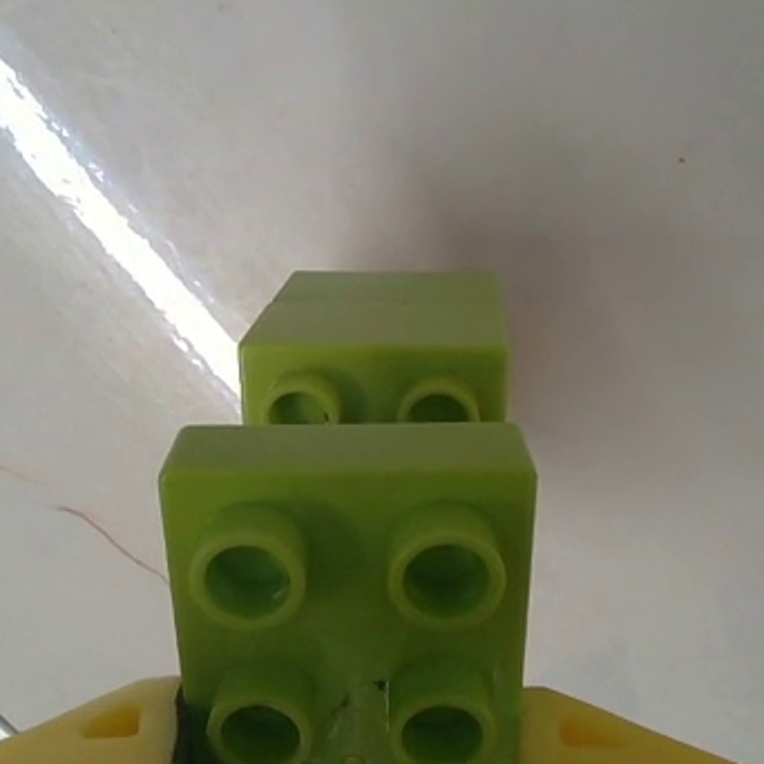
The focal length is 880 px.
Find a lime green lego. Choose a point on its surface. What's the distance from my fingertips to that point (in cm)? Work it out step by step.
Where the fingertips would meet: pixel (352, 727), depth ~ 9.4 cm
Lime green lego: pixel (351, 559), depth ~ 7.6 cm
Forward = object depth - fingertip depth = 7.6 - 9.4 = -1.8 cm
Right of the fingertips ~ 0.0 cm
Down from the fingertips ~ -2.1 cm
Distance = sqrt(forward**2 + right**2 + down**2) = sqrt((-1.8)**2 + 0.0**2 + (-2.1)**2) = 2.8 cm
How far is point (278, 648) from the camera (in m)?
0.08
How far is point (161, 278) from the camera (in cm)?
18.2
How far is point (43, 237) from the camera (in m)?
0.18
